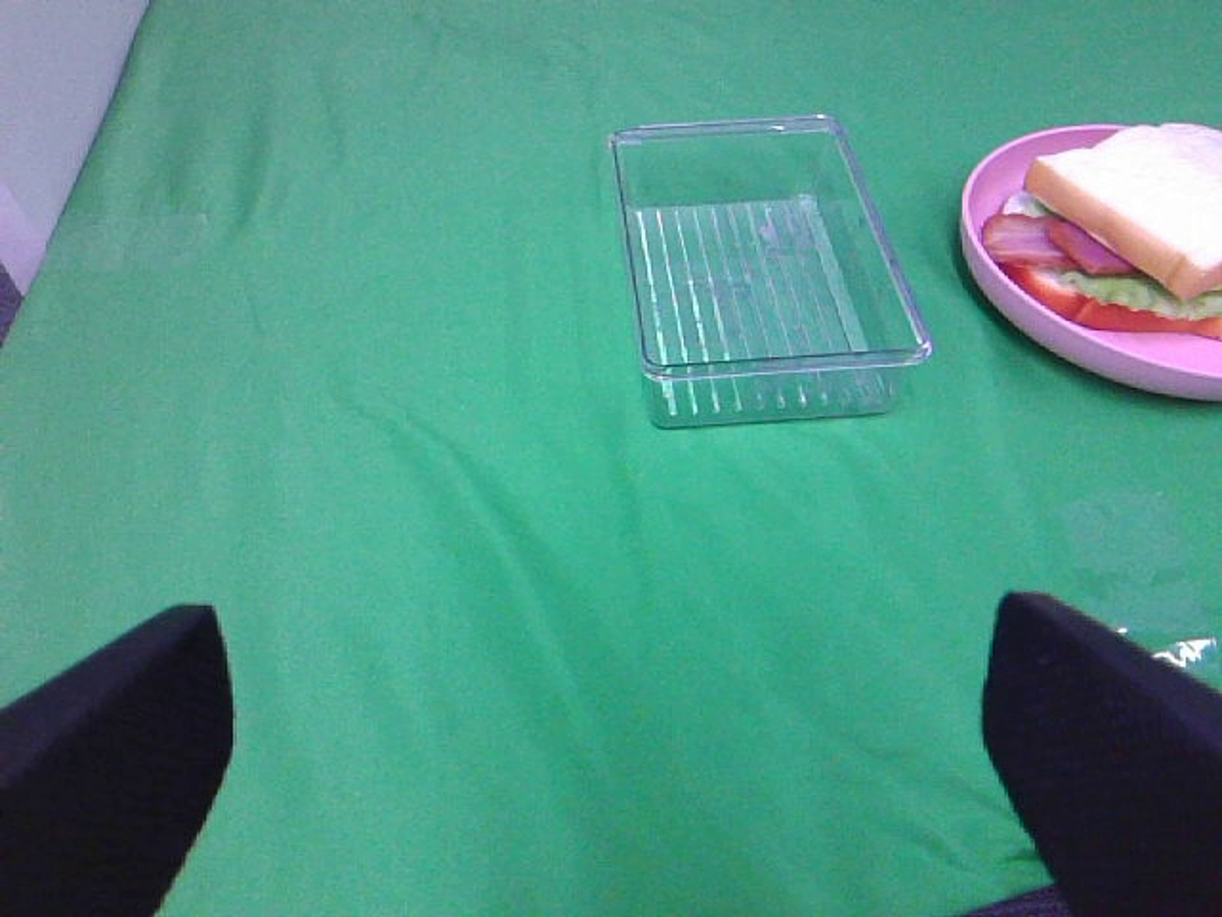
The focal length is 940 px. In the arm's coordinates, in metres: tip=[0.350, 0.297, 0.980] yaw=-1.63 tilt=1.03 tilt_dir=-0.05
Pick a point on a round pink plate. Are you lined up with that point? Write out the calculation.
Round pink plate: at (1169, 363)
Spot straight below the gripper: below the picture
Gap right in the picture ≈ 0.271 m
Gap up in the picture ≈ 0.247 m
Picture right, in the arm's axes = (cos(yaw), sin(yaw)) = (cos(-1.63), sin(-1.63)) = (-0.059, -0.998)
Picture up, in the arm's axes = (-sin(yaw), cos(yaw)) = (0.998, -0.059)
Move = gap right · picture right + gap up · picture up = 0.271 · (-0.059, -0.998) + 0.247 · (0.998, -0.059) = (0.231, -0.285) m
Goal = tip + move = (0.350, 0.297) + (0.231, -0.285) = (0.581, 0.012) m
Distance to move = √(0.231² + (-0.285)²) = 0.367 m
Lined up (within 0.02 m)? 0.367 ≥ 0.02, so no
